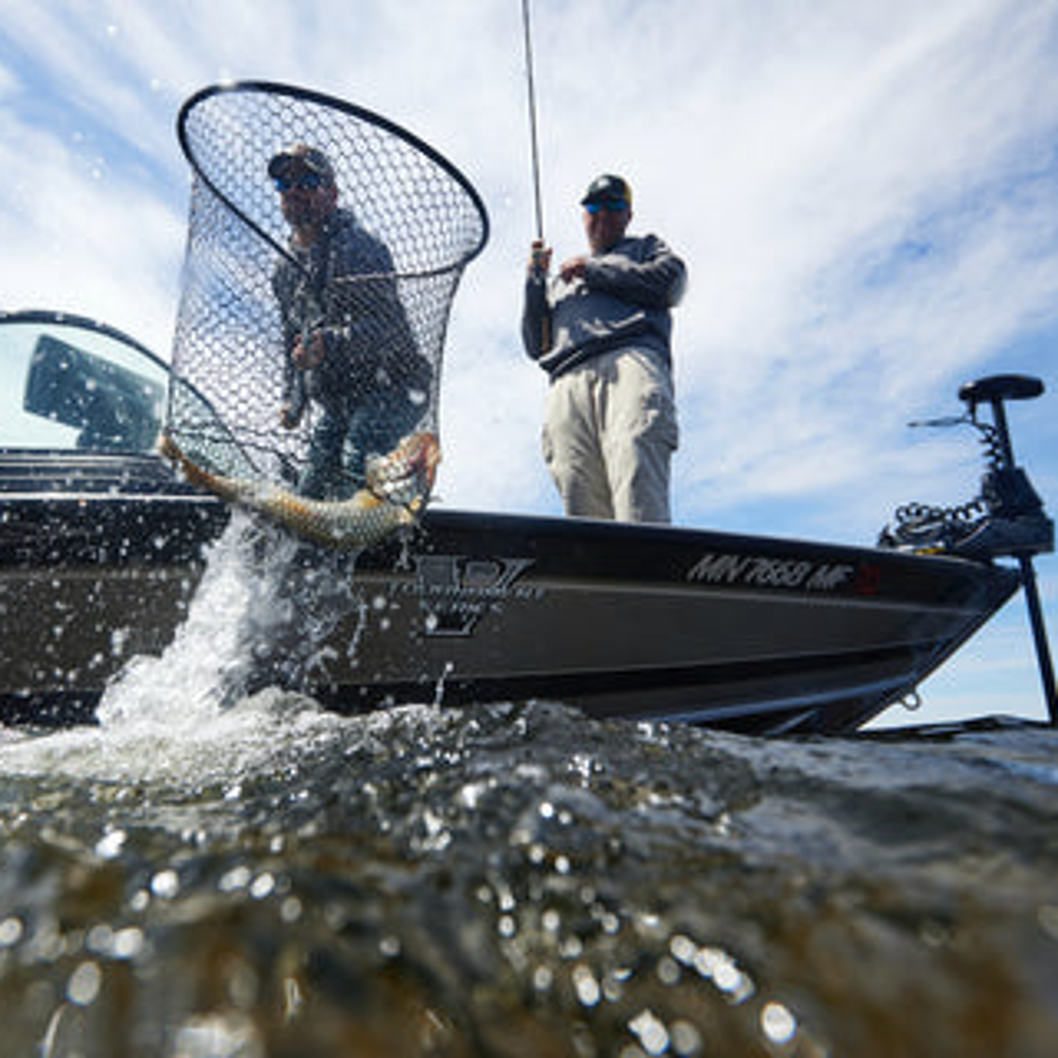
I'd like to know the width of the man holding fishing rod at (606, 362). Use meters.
Something like 0.56 m.
